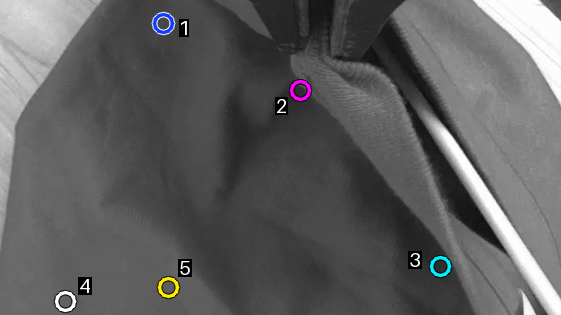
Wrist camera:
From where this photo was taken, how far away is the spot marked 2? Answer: 25.9cm
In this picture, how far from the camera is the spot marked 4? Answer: 23.1cm
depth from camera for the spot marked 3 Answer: 25.1cm
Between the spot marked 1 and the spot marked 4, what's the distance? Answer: 10.7cm
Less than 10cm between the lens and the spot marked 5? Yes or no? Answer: no
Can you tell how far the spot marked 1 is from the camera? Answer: 25.5cm
